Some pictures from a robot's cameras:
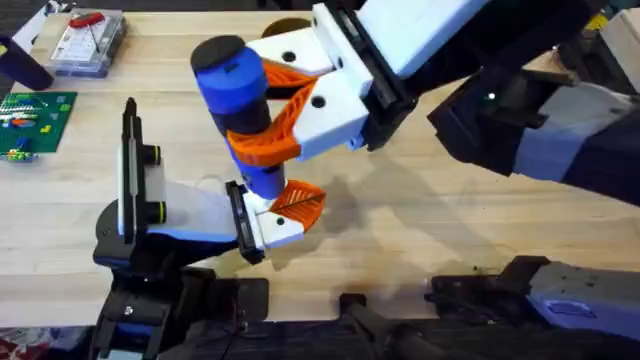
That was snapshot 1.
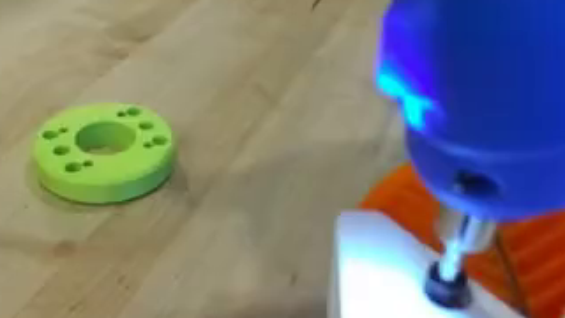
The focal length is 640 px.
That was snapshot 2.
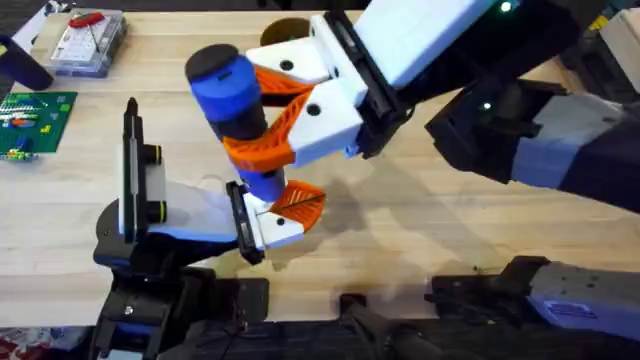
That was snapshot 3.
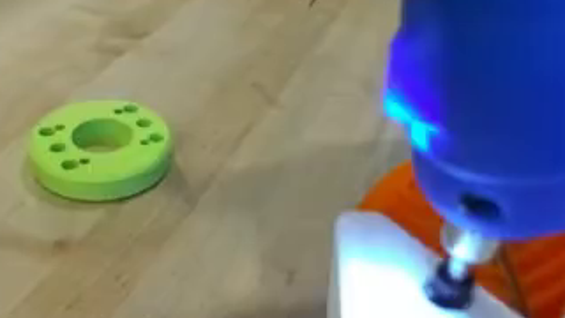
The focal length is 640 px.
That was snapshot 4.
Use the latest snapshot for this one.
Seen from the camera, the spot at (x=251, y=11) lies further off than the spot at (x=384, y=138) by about 6.2 inches.
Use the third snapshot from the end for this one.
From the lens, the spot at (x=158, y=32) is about 24.1 inches away.
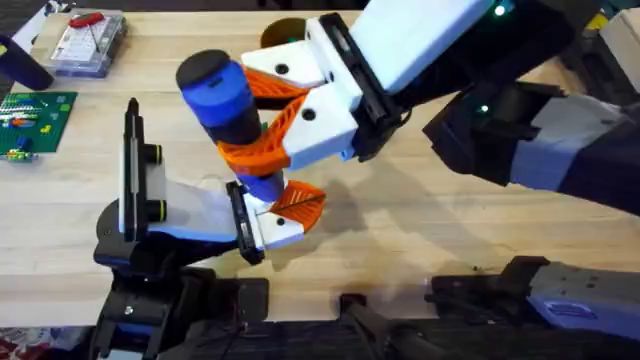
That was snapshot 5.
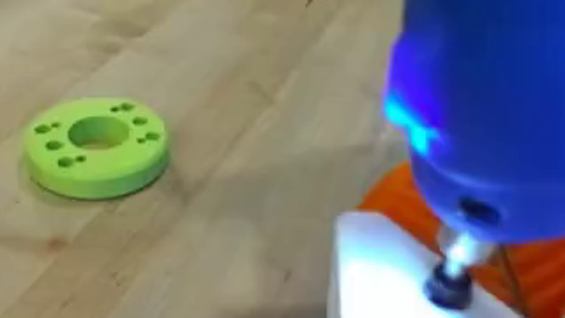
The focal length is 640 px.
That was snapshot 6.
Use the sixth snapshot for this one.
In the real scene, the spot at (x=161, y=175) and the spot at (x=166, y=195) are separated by 0.8 inches, point to point.
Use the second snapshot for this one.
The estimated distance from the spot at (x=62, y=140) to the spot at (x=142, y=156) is 2.2 inches.
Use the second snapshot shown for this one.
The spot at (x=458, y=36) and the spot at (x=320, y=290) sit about 11.4 inches from each other.
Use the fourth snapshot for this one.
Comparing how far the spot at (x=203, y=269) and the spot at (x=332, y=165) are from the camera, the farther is the spot at (x=332, y=165).
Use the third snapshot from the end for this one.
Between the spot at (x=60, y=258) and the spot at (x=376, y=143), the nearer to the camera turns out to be the spot at (x=60, y=258).
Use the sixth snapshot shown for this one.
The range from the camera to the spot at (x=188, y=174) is 17.7 inches.
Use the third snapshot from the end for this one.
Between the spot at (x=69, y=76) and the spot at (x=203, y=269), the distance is 9.3 inches.
